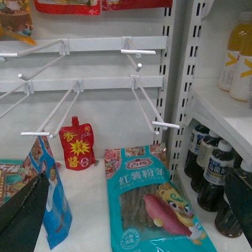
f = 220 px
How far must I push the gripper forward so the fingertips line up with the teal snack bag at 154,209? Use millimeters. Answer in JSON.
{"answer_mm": 245}
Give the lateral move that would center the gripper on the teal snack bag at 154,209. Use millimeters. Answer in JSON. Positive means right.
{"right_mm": 78}
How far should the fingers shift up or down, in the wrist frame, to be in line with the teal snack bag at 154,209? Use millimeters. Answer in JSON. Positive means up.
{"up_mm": -313}
